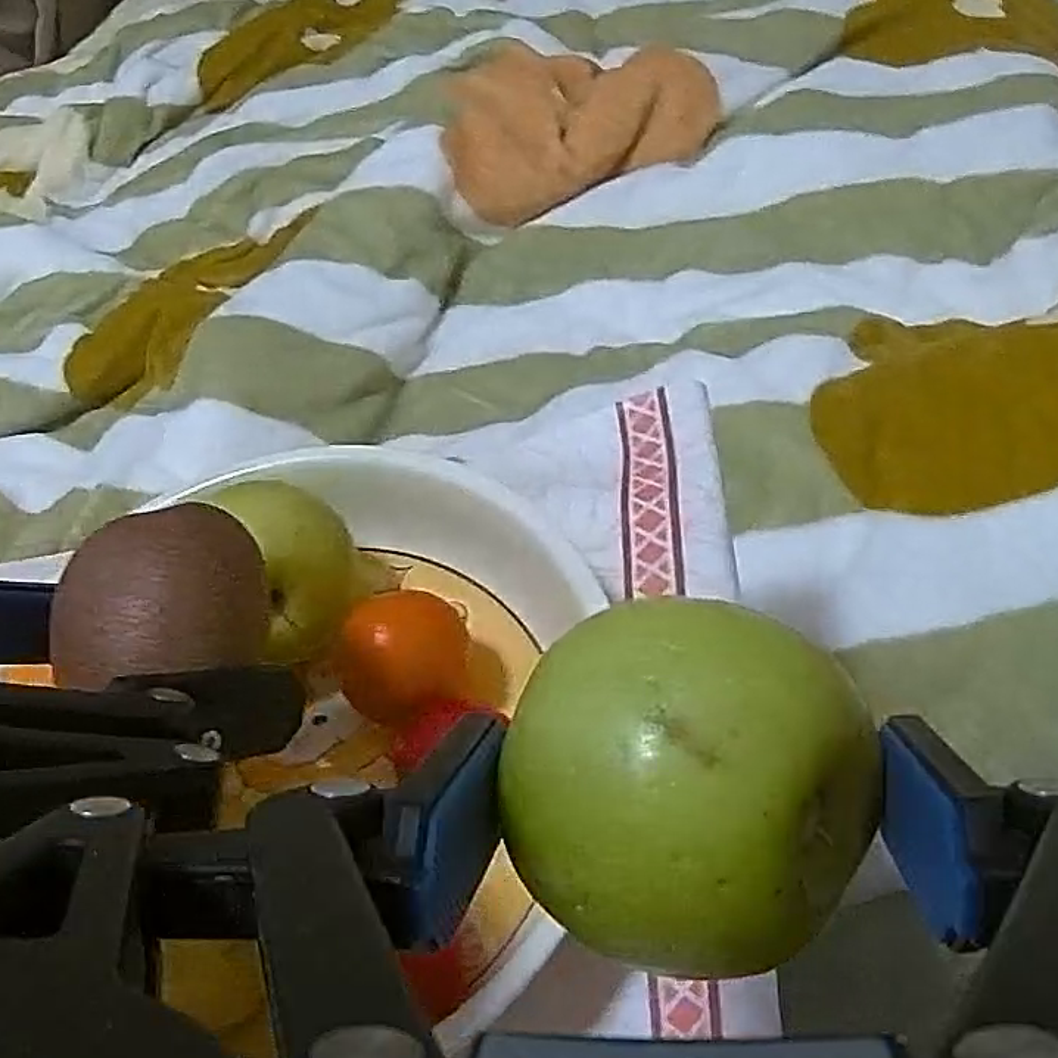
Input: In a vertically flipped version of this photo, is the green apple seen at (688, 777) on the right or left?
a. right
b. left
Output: a.
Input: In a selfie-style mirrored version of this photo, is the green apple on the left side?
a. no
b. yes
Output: b.
